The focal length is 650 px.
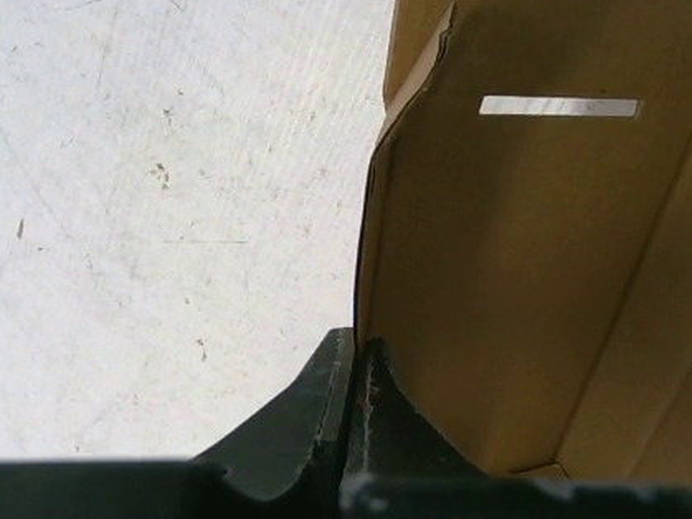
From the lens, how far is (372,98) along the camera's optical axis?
222 millimetres

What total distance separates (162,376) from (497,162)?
0.222 metres

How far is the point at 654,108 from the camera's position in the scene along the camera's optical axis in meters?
0.148

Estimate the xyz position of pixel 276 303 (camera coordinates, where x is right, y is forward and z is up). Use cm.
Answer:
(-2.8, 26.5, -1.8)

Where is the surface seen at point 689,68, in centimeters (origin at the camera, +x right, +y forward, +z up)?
(7.9, 14.5, 4.4)

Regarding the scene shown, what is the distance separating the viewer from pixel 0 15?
0.317 m

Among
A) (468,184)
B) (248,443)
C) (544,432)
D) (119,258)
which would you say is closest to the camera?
(248,443)

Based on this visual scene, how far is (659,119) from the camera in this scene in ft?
0.491

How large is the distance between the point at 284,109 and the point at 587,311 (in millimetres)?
132

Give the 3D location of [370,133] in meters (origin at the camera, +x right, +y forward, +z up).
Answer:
(0.009, 0.226, 0.044)

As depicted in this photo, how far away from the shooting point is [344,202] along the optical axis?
0.238 m

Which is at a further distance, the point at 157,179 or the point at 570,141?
the point at 157,179

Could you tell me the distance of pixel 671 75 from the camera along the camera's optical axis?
0.145 m

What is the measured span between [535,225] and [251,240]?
14.0cm

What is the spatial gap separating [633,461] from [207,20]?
21.4cm

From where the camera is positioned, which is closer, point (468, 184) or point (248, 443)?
point (248, 443)

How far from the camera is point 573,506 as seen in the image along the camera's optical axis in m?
0.032

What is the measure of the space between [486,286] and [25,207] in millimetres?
271

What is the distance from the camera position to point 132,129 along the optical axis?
286 millimetres

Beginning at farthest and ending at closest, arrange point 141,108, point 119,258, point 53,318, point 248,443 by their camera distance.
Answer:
point 53,318
point 119,258
point 141,108
point 248,443

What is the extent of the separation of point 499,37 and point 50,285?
28.6cm

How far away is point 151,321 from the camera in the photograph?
0.308 meters

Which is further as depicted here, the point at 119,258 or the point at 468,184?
the point at 119,258
